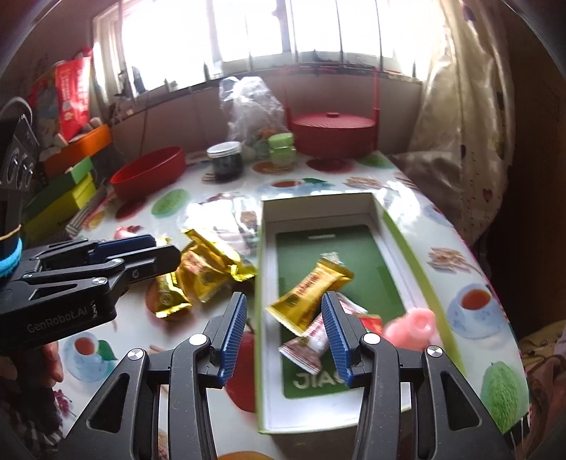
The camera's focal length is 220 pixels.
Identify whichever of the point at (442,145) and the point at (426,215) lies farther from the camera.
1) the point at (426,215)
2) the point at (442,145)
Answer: 2
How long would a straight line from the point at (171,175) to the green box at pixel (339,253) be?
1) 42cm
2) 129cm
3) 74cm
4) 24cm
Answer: 1
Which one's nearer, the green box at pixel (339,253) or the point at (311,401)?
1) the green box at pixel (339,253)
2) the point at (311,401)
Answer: 2
